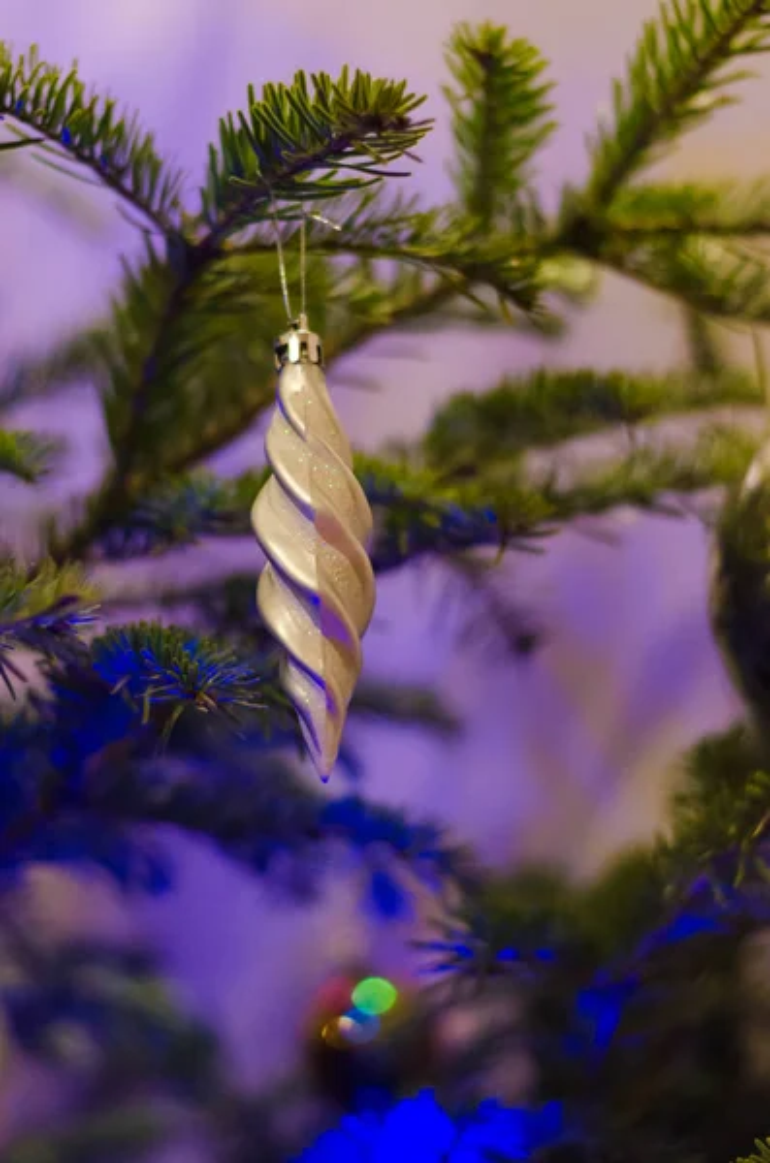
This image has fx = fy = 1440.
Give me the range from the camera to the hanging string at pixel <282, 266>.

Looks like 0.350 m.

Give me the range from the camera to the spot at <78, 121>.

Looks like 0.335 m.

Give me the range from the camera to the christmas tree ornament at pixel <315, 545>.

Looks like 0.329 m.

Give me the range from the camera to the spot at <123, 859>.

Looks like 0.450 m.

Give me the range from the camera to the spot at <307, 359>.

Looks like 0.344 m.

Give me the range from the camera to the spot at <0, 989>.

Looks like 0.484 m.

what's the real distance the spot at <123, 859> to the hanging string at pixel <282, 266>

Roughly 0.201 m.

